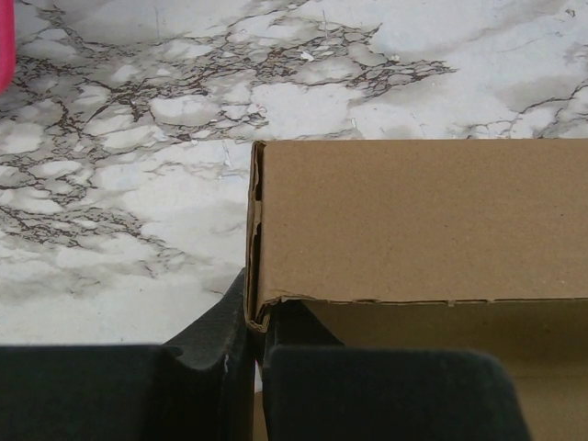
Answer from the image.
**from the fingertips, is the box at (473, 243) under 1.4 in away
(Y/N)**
N.

